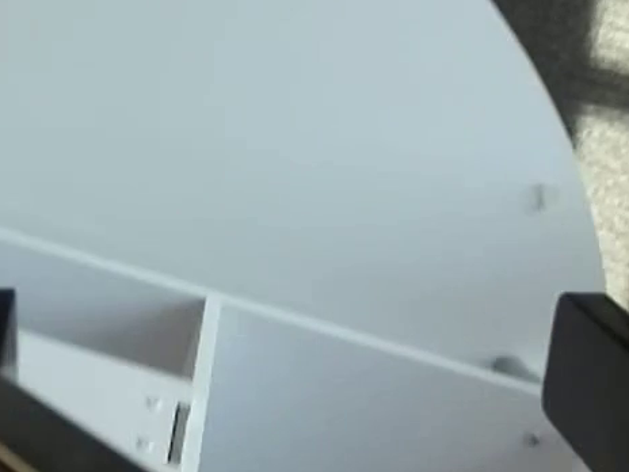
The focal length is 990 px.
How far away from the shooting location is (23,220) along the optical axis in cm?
69.4

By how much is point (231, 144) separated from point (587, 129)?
98.9 centimetres

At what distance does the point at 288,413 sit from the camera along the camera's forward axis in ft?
2.528

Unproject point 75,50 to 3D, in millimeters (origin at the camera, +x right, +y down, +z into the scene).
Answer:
(-157, -123, 638)

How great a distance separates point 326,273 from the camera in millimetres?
720

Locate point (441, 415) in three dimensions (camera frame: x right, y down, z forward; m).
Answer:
(0.088, 0.130, 0.769)

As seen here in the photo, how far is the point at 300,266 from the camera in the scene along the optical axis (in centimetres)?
71.8

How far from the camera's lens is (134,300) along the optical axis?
2.287 feet

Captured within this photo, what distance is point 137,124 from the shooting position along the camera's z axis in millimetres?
664

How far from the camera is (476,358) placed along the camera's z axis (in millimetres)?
753

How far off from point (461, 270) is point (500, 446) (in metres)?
0.149

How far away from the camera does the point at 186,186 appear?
2.252ft

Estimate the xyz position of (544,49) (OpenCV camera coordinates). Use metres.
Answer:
(0.314, -0.265, 1.492)

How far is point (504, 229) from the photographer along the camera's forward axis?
70.5 cm

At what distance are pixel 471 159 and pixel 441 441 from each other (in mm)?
226

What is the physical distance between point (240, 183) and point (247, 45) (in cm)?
9.8

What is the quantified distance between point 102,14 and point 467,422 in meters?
0.396
